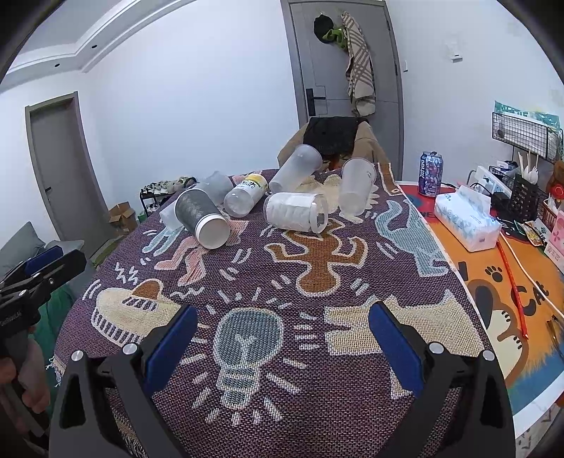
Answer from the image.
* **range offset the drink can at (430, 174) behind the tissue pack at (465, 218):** 14.8cm.
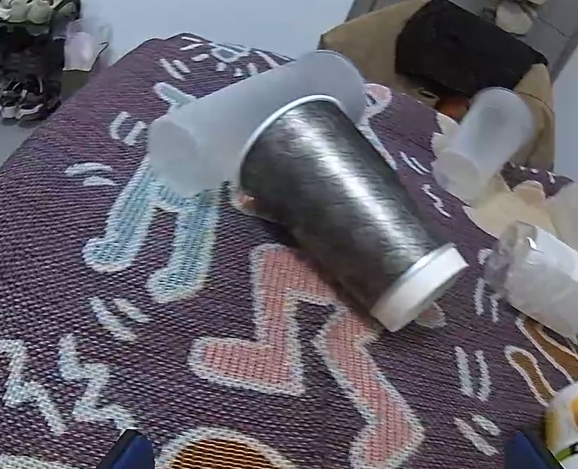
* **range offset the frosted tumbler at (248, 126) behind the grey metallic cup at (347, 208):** 3.7cm.
